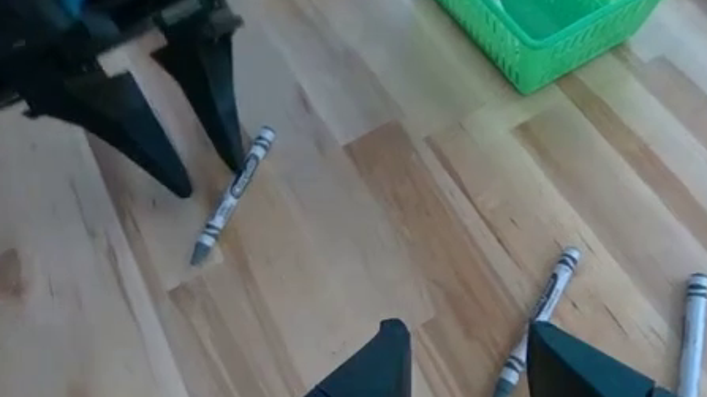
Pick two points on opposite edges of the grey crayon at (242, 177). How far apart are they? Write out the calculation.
True size ≈ 9.3 cm
Edge pixels: (193, 264), (270, 128)
Apparent size = √((270 - 193)² + (264 - 128)²) = 156 px
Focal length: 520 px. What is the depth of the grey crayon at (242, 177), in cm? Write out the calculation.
Depth = focal length · true size / apparent size = 520 · 9.3 / 156 = 31.0 cm
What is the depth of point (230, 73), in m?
0.27
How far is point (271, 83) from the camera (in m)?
0.33
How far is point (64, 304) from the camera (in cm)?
27.5
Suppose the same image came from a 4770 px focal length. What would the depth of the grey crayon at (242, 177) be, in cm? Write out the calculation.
Depth = focal length · true size / apparent size = 4770 · 9.3 / 156 = 284.4 cm
